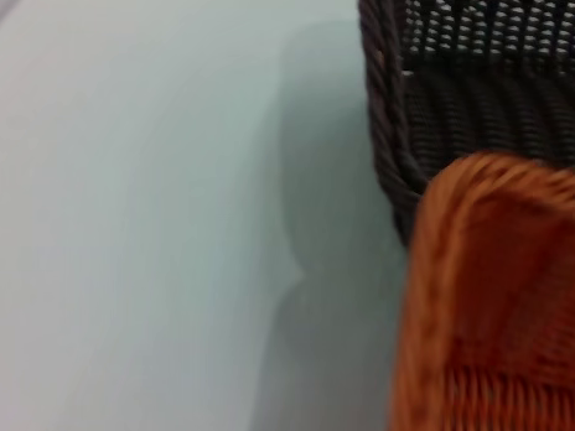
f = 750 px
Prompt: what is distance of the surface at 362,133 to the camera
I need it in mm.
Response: 449 millimetres

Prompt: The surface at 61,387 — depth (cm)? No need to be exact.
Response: 36 centimetres

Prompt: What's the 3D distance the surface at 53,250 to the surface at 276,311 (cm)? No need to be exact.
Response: 12 centimetres

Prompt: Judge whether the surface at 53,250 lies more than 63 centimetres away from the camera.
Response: No

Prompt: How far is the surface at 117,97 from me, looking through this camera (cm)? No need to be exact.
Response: 46 centimetres

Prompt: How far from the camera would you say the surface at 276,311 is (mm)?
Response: 379 millimetres

